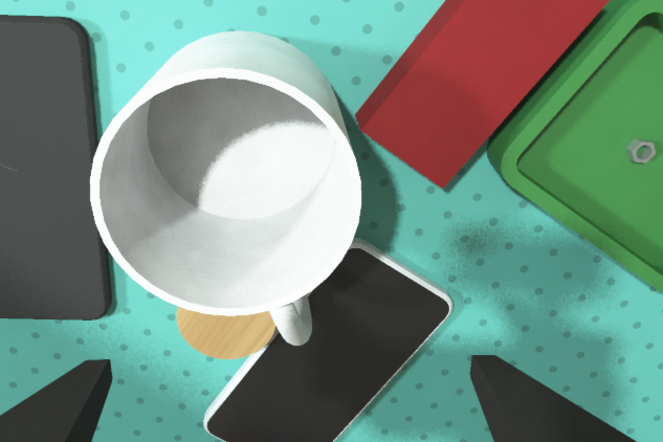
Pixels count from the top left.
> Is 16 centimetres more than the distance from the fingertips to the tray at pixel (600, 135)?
Nope.
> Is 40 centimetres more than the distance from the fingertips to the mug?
Yep.
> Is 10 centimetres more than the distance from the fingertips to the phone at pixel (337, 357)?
Nope.
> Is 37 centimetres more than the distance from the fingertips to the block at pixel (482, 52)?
Yep.
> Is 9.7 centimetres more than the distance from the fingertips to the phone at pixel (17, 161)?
Nope.
